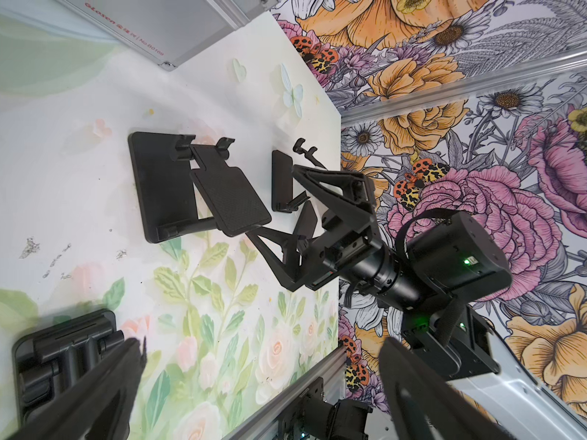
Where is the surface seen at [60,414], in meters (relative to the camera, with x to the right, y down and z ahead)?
(-0.057, 0.045, 0.055)

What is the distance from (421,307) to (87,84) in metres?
0.395

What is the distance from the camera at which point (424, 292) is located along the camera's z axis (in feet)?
0.954

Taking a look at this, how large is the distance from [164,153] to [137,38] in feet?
0.356

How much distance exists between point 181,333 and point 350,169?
0.744m

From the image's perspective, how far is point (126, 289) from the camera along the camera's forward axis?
0.233 meters

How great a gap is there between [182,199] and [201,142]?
0.269 ft

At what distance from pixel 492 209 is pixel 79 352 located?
873 millimetres

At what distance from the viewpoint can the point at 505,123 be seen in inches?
28.24

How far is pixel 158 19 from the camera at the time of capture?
0.684 ft

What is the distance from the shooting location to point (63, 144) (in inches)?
7.38

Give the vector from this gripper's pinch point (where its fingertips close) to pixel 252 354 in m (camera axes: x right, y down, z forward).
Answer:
(-0.059, 0.163, 0.317)

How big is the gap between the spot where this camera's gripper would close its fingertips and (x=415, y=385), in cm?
5.0

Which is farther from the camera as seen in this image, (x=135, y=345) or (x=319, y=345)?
(x=319, y=345)

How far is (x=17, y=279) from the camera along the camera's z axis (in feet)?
0.533

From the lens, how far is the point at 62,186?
18.7cm

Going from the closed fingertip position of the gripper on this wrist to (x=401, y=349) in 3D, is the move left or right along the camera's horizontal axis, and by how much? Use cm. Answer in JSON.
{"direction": "right", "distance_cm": 4.9}

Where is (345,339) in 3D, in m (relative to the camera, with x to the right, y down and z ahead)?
(0.160, 0.364, 0.841)

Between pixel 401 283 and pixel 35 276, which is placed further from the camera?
pixel 401 283

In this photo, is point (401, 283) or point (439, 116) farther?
point (439, 116)

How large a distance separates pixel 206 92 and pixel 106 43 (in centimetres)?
12.9

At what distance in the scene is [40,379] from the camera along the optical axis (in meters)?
0.164

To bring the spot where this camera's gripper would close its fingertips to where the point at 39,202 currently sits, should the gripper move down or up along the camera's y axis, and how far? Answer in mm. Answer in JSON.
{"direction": "up", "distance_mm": 61}

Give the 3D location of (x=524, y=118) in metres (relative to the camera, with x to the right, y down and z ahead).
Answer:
(0.581, -0.243, 0.702)

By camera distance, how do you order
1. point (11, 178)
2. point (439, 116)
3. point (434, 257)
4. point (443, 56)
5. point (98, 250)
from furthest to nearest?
point (439, 116), point (443, 56), point (434, 257), point (98, 250), point (11, 178)

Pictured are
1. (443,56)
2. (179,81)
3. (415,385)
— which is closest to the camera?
(415,385)

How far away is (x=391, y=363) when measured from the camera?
0.096 metres
